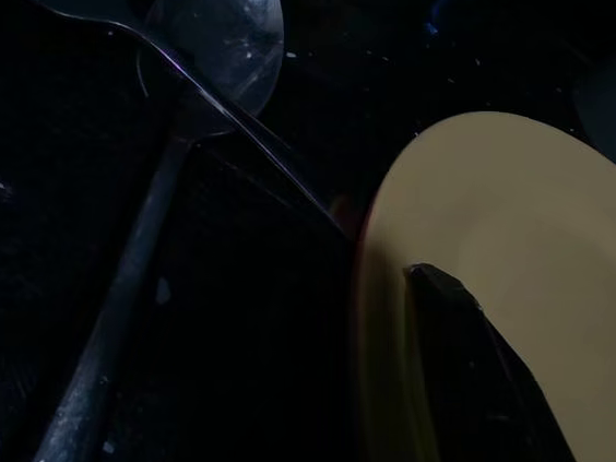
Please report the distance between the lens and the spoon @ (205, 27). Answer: 138mm
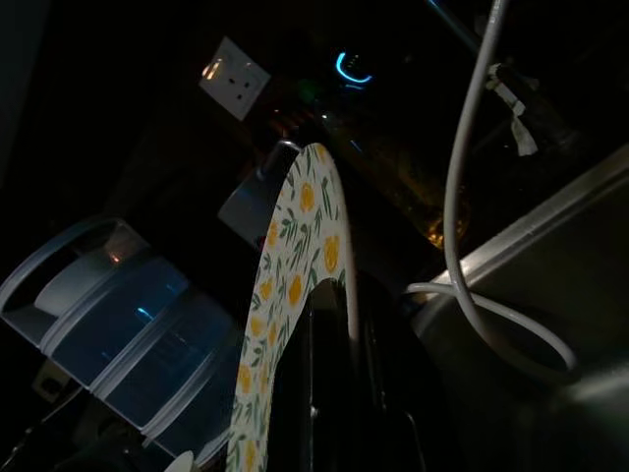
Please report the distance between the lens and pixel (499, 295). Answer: 446mm
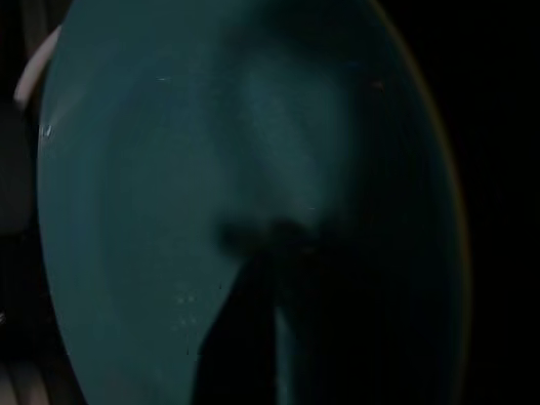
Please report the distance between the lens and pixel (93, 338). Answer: 175mm
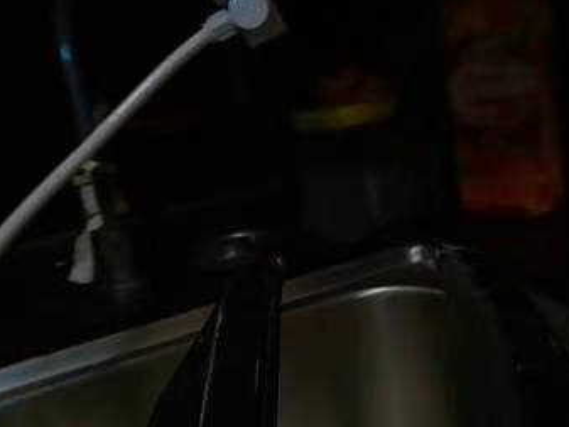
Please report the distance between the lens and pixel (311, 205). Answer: 676mm
